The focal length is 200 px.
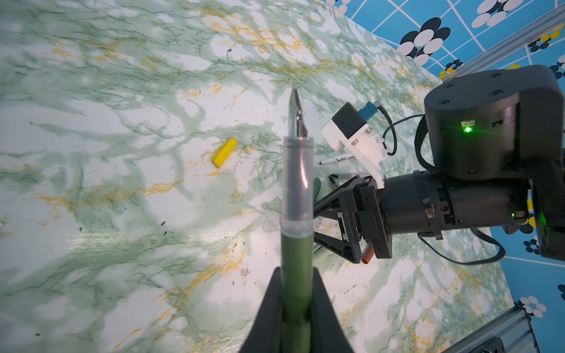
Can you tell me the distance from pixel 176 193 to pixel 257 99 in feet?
0.555

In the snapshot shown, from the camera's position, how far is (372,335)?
0.286 metres

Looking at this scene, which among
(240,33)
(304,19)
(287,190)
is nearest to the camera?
(287,190)

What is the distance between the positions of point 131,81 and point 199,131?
0.087 metres

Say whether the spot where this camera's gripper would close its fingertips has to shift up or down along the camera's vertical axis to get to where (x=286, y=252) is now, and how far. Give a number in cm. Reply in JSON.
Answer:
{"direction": "up", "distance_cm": 2.4}

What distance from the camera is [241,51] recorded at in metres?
0.315

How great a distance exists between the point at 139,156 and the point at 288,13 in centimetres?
37.3

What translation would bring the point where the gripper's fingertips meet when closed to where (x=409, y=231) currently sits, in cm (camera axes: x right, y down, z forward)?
(11.5, 1.0, 9.8)

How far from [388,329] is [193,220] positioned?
12.70 inches

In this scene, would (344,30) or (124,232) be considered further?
(344,30)

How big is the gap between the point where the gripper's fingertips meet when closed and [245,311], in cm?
16.4

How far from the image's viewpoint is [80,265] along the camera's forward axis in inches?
6.51

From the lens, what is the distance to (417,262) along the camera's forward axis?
0.378 m

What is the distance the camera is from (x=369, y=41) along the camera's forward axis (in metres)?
0.544

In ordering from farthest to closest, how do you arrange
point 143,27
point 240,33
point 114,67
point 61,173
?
point 240,33 → point 143,27 → point 114,67 → point 61,173

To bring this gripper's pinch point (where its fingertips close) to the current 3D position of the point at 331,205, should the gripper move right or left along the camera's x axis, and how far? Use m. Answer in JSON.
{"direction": "right", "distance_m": 0.042}

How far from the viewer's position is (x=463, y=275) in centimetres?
44.5

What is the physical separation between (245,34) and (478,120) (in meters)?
0.333

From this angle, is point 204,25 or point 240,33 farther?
point 240,33

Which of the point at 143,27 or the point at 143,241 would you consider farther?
the point at 143,27

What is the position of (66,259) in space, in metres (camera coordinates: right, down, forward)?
(-0.185, 0.072, 0.163)

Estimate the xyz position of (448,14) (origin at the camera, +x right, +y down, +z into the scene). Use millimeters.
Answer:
(455, -411, 572)

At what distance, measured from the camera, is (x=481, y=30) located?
2.041ft

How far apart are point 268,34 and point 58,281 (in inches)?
15.43

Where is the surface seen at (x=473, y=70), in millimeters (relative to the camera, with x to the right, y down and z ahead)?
(675, -331, 732)

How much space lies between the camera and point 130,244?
0.185m

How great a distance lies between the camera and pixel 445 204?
0.174m
